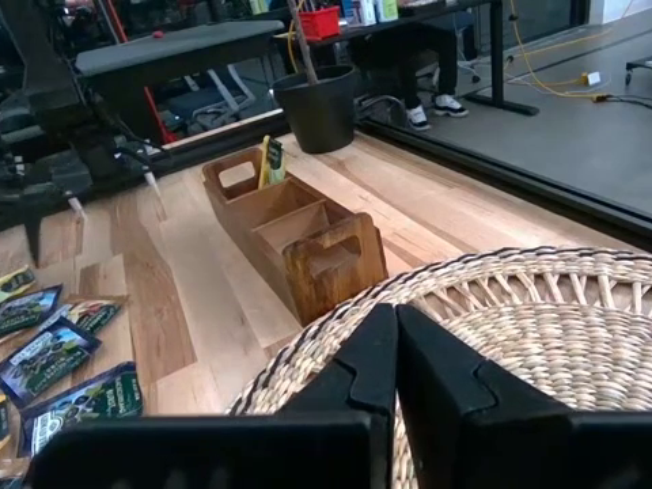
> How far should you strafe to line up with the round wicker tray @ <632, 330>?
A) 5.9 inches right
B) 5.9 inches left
A
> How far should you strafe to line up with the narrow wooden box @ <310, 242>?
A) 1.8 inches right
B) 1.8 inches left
B
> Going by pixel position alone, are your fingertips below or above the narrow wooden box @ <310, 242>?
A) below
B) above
A
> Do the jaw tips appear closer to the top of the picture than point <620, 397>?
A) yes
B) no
A
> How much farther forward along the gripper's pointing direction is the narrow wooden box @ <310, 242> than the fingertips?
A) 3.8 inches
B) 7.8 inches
B
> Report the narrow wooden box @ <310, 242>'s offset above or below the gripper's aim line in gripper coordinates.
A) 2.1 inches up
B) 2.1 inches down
B
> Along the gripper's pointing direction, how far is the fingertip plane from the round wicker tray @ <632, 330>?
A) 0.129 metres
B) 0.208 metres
A
